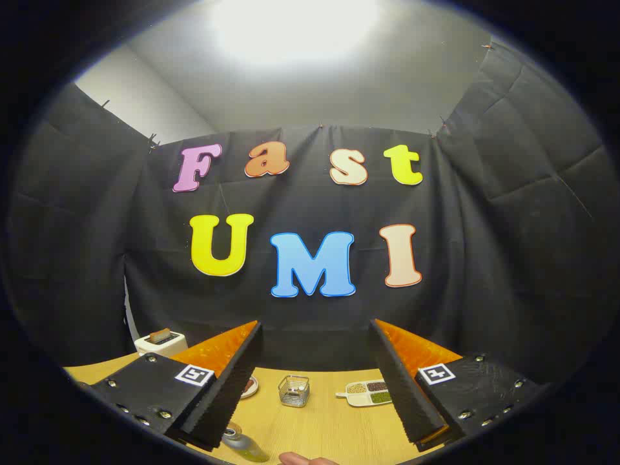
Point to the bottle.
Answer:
(243, 444)

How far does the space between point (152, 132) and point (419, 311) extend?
2.78 m

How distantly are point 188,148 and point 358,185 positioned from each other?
1.04 m

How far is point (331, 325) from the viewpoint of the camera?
742 mm

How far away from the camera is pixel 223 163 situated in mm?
994

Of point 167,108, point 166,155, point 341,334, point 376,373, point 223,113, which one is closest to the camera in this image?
point 376,373

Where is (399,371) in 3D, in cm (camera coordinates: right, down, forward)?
(4.4, 7.8, 7.5)

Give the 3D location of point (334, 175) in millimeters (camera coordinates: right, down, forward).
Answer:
(112, -296, 929)

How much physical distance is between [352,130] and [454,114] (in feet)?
1.96

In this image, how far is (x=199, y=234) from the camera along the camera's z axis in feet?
2.84

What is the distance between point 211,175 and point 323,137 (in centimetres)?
62.7

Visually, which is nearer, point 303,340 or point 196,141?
point 303,340

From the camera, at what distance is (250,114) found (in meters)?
2.39

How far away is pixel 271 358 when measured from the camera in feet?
2.34

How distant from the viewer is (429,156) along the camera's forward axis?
3.052ft

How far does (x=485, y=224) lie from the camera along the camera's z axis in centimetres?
62.0

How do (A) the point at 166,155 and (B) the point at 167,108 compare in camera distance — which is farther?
(B) the point at 167,108

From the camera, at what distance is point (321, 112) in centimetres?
226.8
